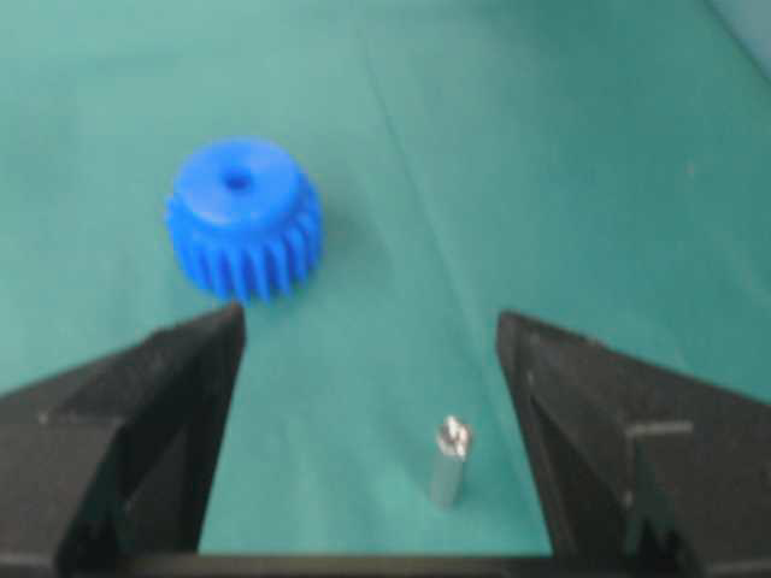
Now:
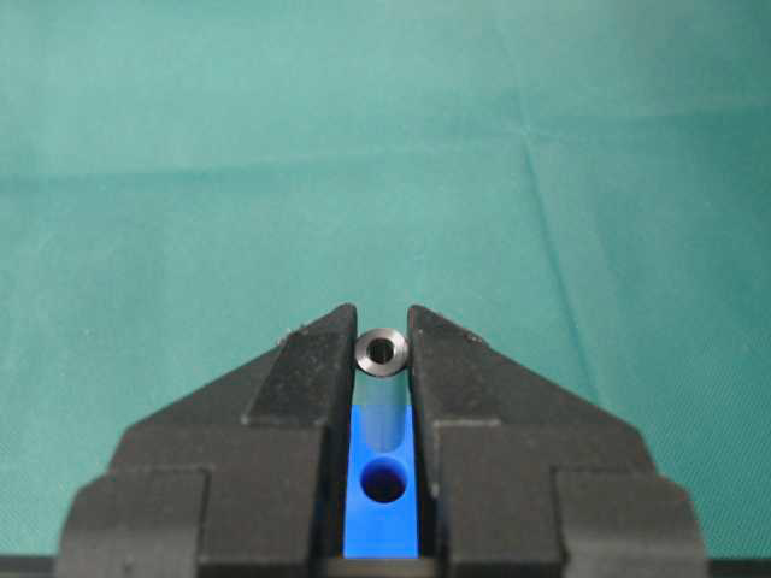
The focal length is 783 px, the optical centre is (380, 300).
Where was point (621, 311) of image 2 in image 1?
[426, 113]
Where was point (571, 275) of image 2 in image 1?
[389, 94]
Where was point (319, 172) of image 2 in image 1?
[196, 44]
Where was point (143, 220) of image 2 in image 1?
[58, 82]
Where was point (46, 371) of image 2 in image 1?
out of view
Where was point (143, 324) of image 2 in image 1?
[61, 144]
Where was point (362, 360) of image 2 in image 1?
moved
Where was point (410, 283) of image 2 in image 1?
[267, 107]
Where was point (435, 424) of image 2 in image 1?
on the gripper
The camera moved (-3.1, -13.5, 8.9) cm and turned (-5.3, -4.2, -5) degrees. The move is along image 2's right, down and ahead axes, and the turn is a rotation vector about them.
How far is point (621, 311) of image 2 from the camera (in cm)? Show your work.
In image 1: (426, 113)
Lens distortion: small
Without the rotation = (426, 113) rotated by (5.3, 4.2, 5) degrees = (506, 40)
Shift in y = 40 - 311 = -271 px
Pixels from centre = 40 - 300 = -260 px
Depth = (focal length · move down - pixels from centre · move ahead) / shift = (783 · (-13.5) - (-260) · 8.9) / (-271) = (-10570.5 - (-2314)) / (-271) = -8256.5 / (-271) = 30.5 cm
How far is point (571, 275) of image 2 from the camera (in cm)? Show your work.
In image 1: (389, 94)
Lens distortion: small
Without the rotation = (389, 94) rotated by (5.3, 4.2, 5) degrees = (469, 18)
Shift in y = 18 - 275 = -257 px
Pixels from centre = 18 - 300 = -282 px
Depth = (focal length · move down - pixels from centre · move ahead) / shift = (783 · (-13.5) - (-282) · 8.9) / (-257) = (-10570.5 - (-2509.8)) / (-257) = -8060.7 / (-257) = 31.4 cm
